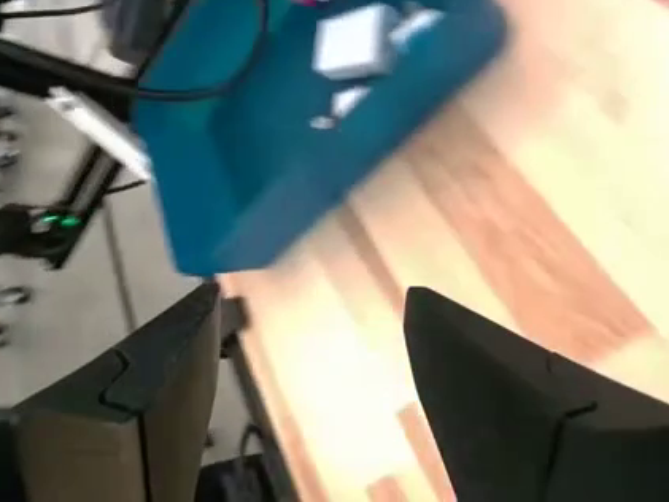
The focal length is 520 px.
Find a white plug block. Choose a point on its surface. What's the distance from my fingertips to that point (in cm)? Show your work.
Where the fingertips would meet: at (316, 306), depth ≈ 10.9 cm
White plug block: at (355, 54), depth ≈ 31.3 cm
Ahead = object depth − fingertip depth = 31.3 − 10.9 = 20.4 cm
Right of the fingertips ≈ 4.4 cm
Down from the fingertips ≈ -11.9 cm
Straight-line distance = √(ahead² + right² + down²) = √(20.4² + 4.4² + (-11.9)²) = 24.0 cm
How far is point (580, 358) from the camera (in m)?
0.227
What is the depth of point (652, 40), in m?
0.222
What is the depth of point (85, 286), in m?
2.680
